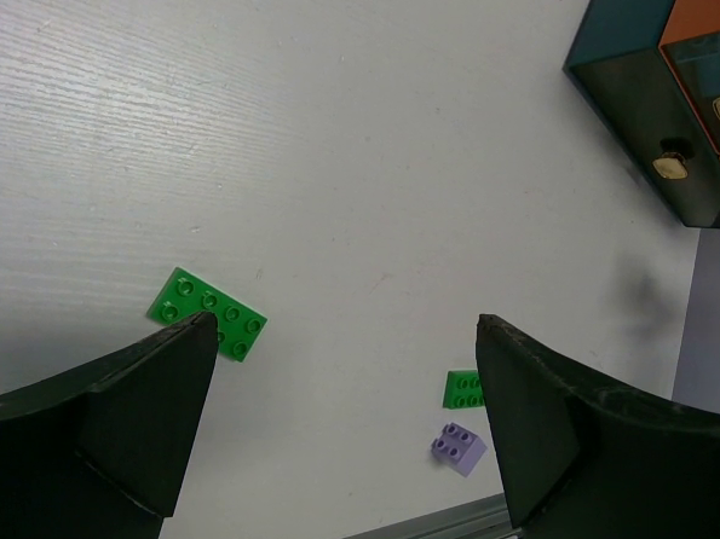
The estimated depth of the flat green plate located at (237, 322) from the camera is 0.29 meters.
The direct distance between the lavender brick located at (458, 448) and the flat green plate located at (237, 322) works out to 0.22 meters.
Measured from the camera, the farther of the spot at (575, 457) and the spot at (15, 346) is the spot at (15, 346).
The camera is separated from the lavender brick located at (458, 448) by 0.39 meters.
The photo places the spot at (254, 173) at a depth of 0.29 meters.
